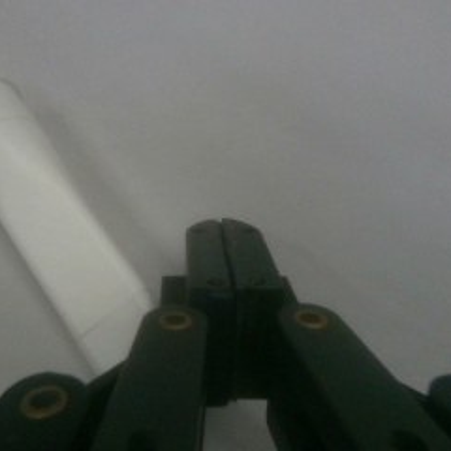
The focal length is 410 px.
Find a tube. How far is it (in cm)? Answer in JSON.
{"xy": [40, 233], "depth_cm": 10.6}
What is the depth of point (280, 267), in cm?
11.7
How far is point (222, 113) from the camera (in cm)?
13.7
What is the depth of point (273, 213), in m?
0.123
